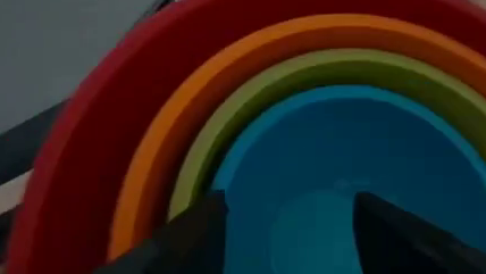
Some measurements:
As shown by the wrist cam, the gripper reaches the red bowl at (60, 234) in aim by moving down.
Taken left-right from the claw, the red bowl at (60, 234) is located 3 inches left.
